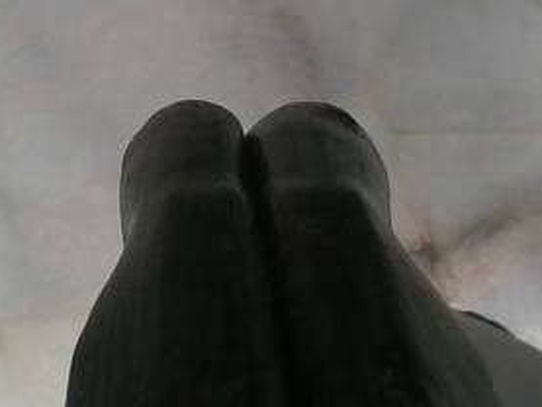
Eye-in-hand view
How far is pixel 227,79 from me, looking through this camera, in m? 0.619 m
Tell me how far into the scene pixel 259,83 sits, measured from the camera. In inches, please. 24.4 in
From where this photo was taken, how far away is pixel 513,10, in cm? 61.7 cm
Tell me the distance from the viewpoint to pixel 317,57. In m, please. 0.618 m
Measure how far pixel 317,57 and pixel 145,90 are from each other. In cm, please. 13.9 cm
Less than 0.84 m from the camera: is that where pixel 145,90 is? yep
